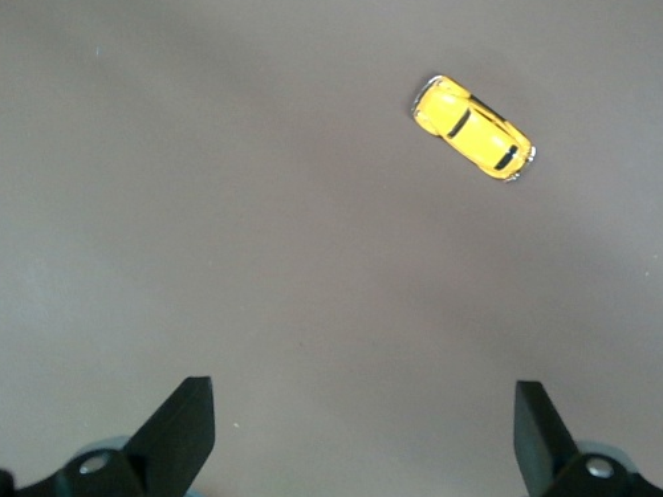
Is the breadth of the yellow beetle car smaller than 30 millimetres?
=> No.
What's the span of the yellow beetle car along its longest direction?
=> 106 millimetres.
